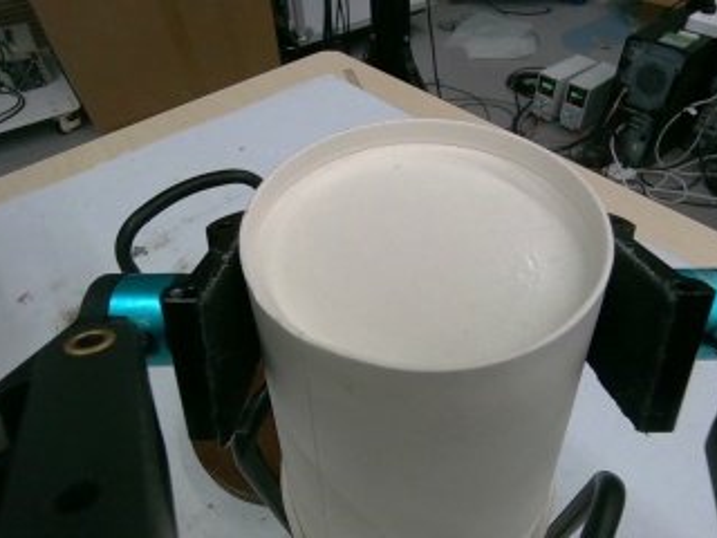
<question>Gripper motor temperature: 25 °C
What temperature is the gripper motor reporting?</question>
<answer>25 °C</answer>
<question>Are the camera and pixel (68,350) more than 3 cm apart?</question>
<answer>Yes</answer>
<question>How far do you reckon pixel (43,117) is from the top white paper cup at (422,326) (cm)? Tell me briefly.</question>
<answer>Just about 201.4 cm.</answer>
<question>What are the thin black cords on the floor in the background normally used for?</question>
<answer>Carrying power or signals</answer>
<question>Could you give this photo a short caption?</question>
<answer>Gripper around a white cylinder on a table</answer>
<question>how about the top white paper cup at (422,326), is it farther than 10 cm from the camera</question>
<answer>No</answer>
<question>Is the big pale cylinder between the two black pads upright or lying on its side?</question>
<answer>It is standing upright.</answer>
